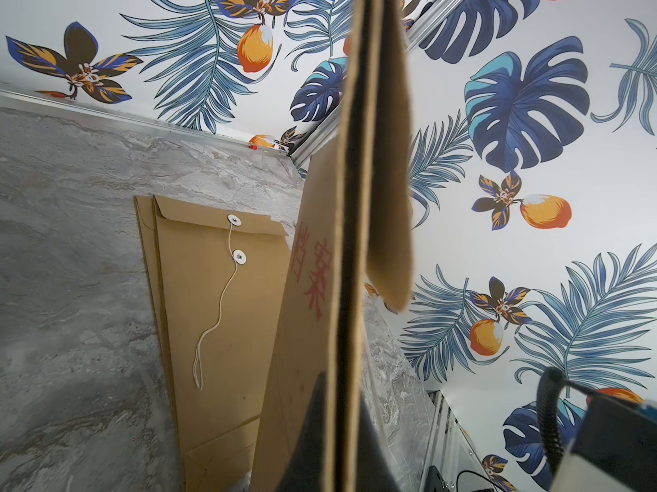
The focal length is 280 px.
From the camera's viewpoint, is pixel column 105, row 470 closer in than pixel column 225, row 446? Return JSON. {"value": true}
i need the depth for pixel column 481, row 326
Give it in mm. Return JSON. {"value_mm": 662}
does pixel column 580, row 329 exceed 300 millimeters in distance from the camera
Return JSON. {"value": true}
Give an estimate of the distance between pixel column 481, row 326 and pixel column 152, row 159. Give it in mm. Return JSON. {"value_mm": 747}
